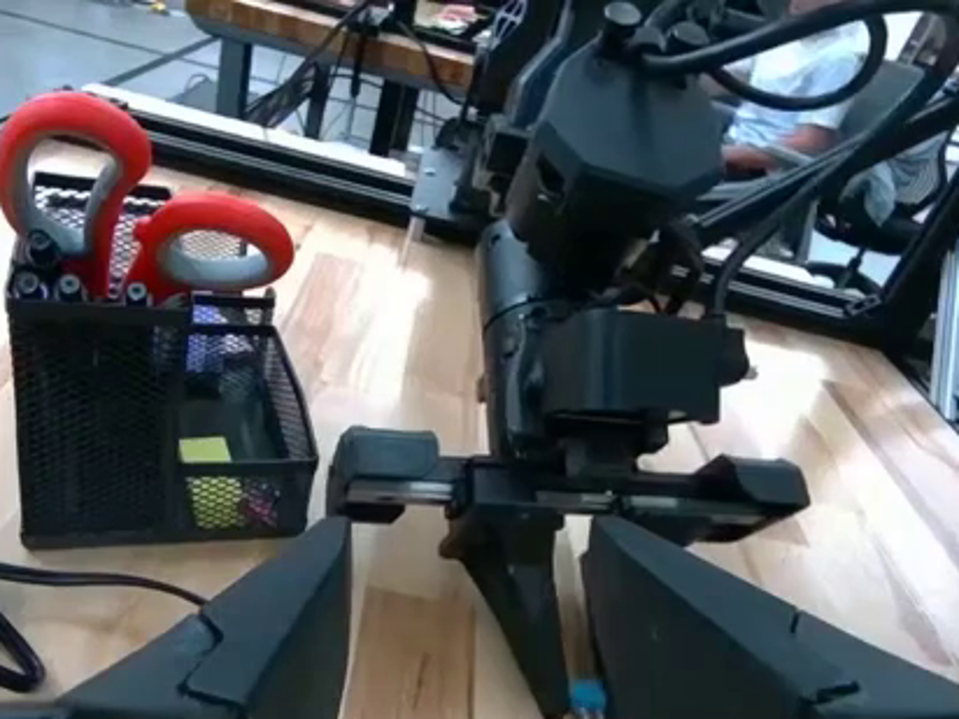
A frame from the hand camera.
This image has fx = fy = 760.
[INFO] end effector approach distance the organizer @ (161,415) (centimeters): 14.2
[INFO] lateral correction for the organizer: left
